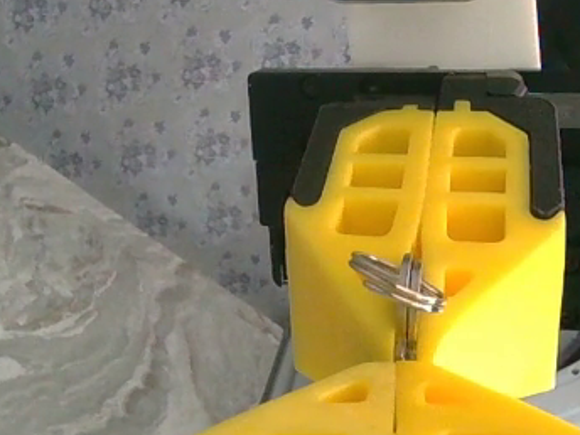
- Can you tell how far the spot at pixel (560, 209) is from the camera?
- Its depth is about 11.3 cm.
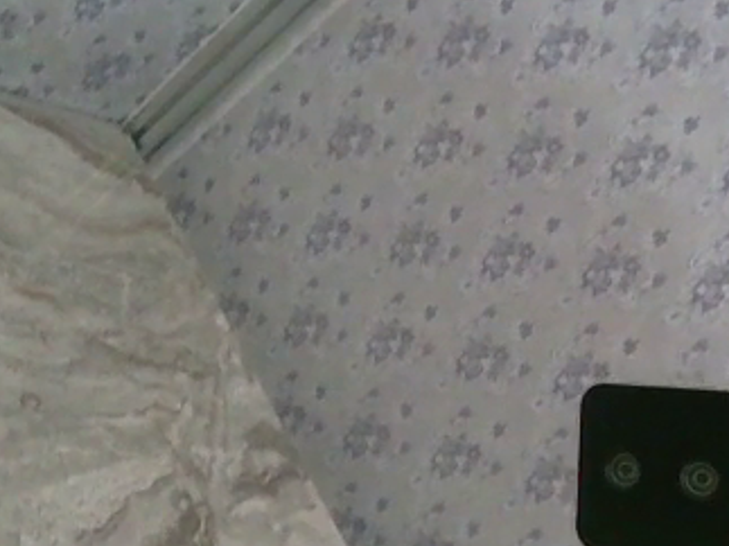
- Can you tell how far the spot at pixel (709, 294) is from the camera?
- Its depth is about 64.5 cm.
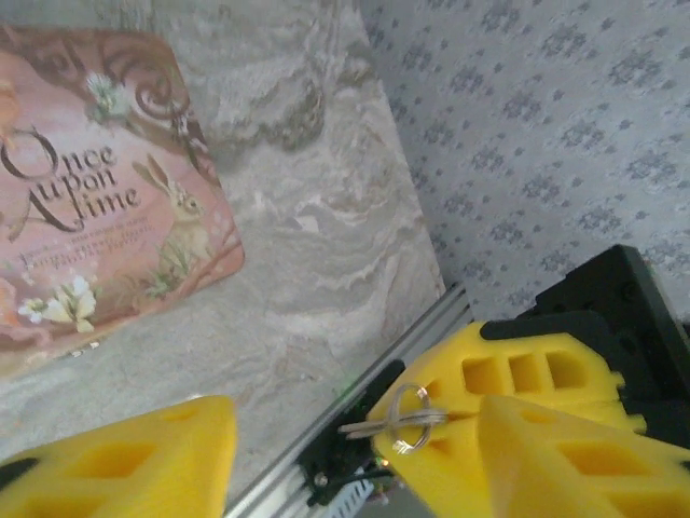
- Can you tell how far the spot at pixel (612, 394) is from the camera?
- Its depth is about 11.2 cm.
